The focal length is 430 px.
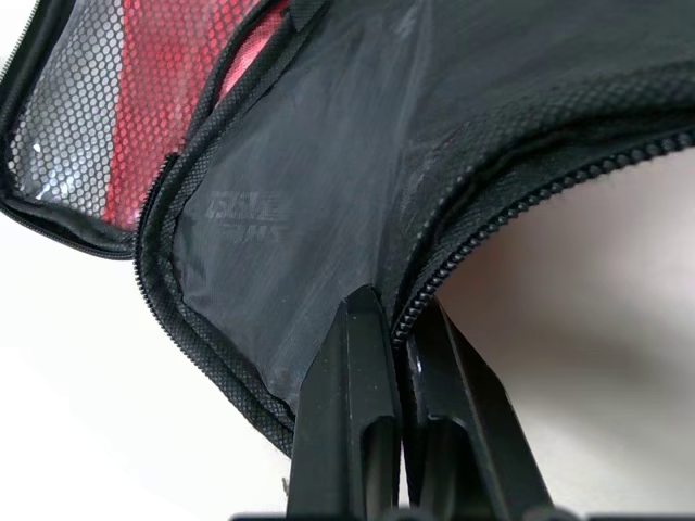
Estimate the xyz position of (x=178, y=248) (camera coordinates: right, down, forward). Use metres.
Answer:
(-0.062, -0.005, 0.156)

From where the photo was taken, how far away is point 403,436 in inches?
2.57

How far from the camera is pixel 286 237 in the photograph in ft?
0.441

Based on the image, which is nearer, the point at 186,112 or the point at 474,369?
the point at 474,369

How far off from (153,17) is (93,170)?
0.067 m

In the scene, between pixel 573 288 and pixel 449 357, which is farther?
pixel 573 288

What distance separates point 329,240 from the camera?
12.7cm

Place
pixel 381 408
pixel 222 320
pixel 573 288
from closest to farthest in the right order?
pixel 381 408
pixel 573 288
pixel 222 320

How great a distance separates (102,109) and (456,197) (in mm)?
171

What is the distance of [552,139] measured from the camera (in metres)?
0.063

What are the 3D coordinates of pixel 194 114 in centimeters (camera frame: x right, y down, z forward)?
(-5.7, -5.5, 15.8)

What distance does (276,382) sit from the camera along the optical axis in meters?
0.125

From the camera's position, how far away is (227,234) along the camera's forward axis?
0.476 ft

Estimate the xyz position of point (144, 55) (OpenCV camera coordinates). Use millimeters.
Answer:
(-82, -83, 168)

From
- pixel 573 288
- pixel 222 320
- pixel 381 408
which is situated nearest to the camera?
pixel 381 408

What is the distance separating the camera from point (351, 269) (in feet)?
0.386

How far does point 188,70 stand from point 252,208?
67 millimetres

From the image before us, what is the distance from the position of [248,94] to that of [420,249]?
108 mm

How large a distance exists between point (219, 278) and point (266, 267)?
0.020 meters

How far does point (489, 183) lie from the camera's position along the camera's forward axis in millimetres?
67

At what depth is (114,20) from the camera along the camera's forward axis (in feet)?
0.563

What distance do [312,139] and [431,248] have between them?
8.0 centimetres
